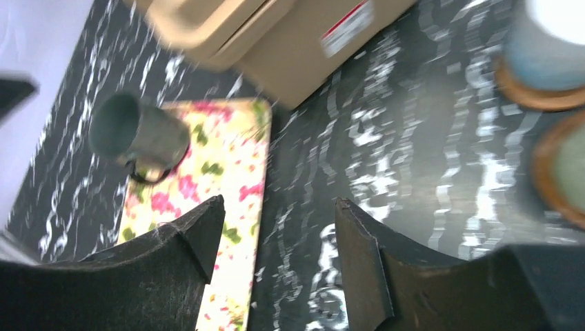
[request] gripper to the dark green cup: go left or go right?
[reply] Left, no doubt.
[request] How far the fingers are from the bare orange coaster located at (547, 151)? No need to be exact.
[reply] About 10 inches straight-line.
[request] Depth of the dark green cup from the viewer? No need to be exact.
[reply] Roughly 13 inches from the viewpoint.
